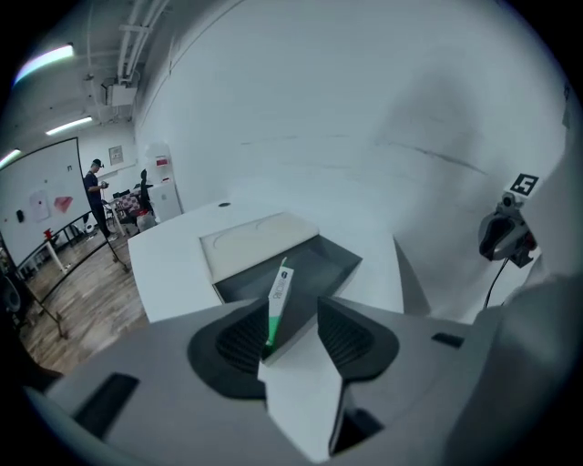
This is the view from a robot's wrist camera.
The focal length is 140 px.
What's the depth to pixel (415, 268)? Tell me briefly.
Pixel (415, 268) has a depth from the camera of 44.1 centimeters.
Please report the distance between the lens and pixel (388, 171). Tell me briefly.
Pixel (388, 171) sits 37.2 centimeters from the camera.
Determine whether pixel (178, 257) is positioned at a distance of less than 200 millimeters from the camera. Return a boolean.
False
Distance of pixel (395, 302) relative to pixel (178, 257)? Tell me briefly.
Pixel (178, 257) and pixel (395, 302) sit about 53.0 centimeters from each other.
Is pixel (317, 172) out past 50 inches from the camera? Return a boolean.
False
